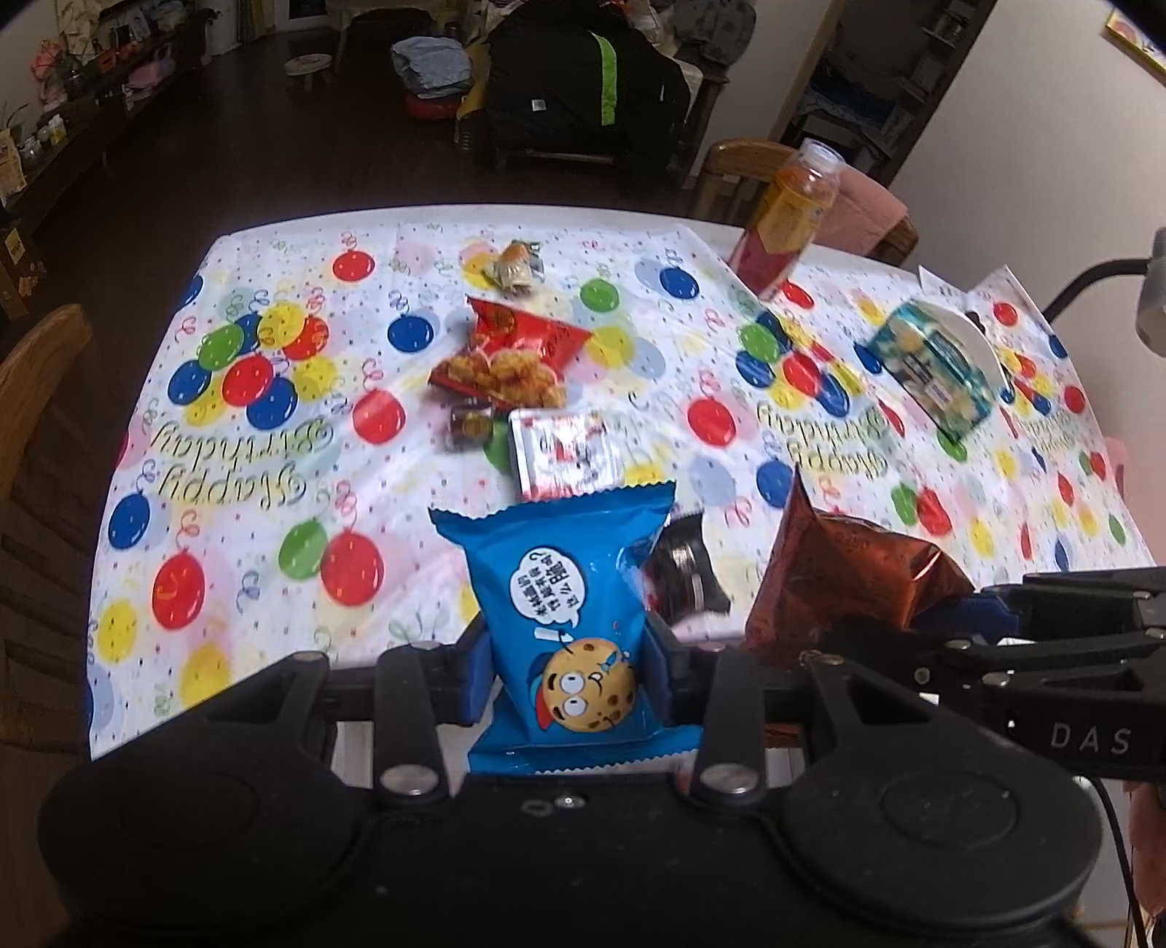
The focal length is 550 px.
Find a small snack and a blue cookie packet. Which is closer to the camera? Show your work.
Small snack: pixel (516, 356), depth: about 36.6 cm
Blue cookie packet: pixel (556, 584), depth: about 13.6 cm
Compare the depths: 13.6 < 36.6
Answer: blue cookie packet
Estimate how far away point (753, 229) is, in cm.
48.7
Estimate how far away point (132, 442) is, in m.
0.320
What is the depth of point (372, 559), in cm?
32.8
